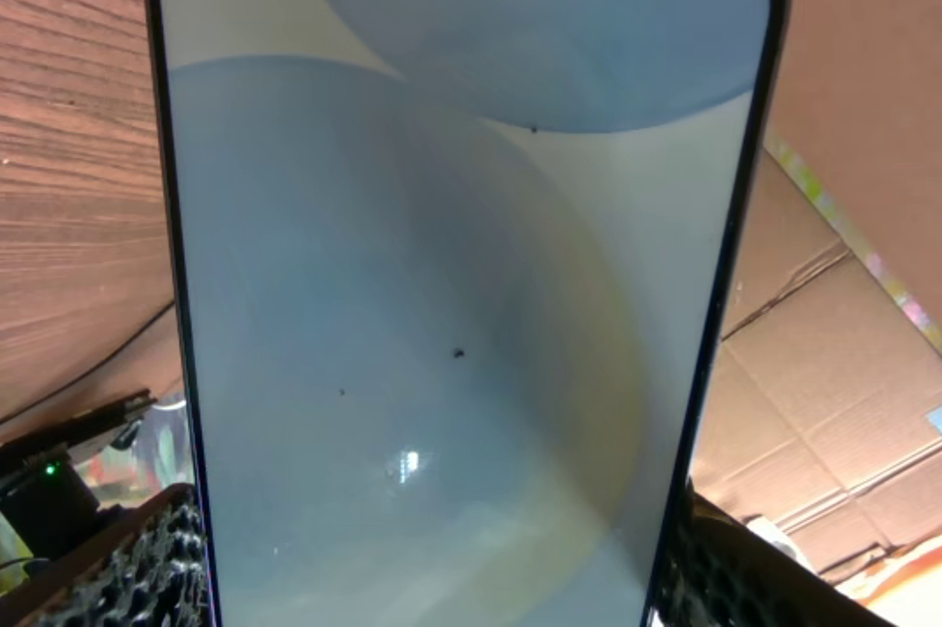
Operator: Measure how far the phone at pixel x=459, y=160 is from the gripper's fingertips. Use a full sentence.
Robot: Right now, the phone at pixel x=459, y=160 is 2.3 in from the gripper tips.
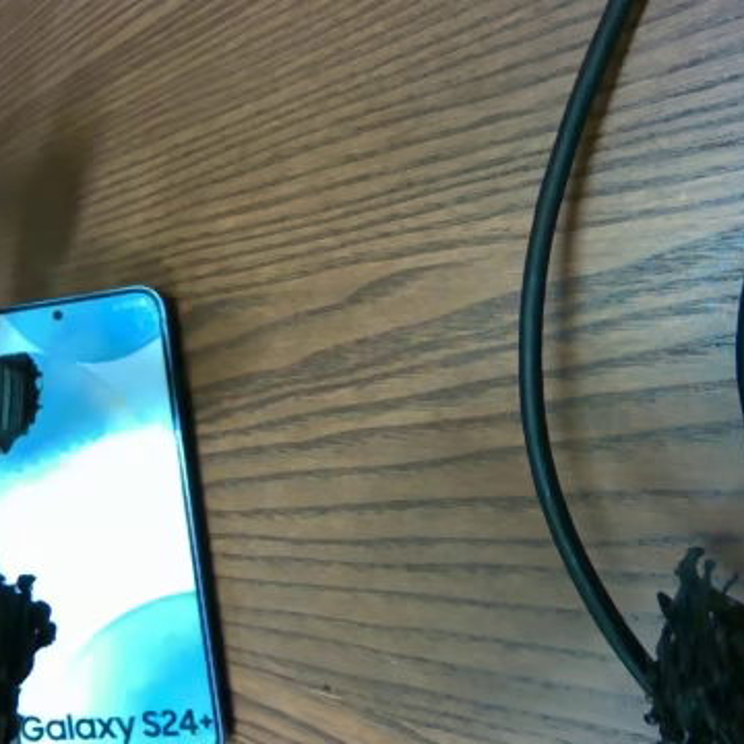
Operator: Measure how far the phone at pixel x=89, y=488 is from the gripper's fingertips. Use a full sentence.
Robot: Right now, the phone at pixel x=89, y=488 is 6.1 in from the gripper tips.
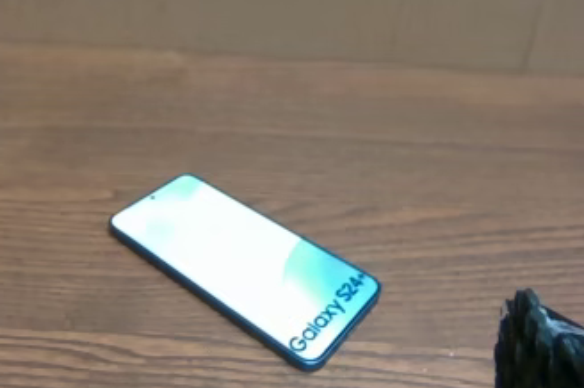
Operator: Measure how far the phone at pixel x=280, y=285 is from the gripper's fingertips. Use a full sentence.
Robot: Right now, the phone at pixel x=280, y=285 is 9.5 in from the gripper tips.
